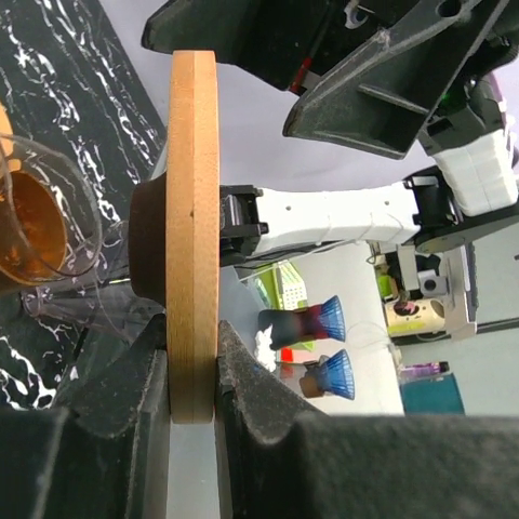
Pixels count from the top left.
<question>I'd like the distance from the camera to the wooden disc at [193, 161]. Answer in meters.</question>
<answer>0.105 m</answer>
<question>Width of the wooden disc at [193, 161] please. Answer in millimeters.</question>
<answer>11 mm</answer>
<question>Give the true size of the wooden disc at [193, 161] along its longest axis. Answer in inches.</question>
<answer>3.7 in</answer>
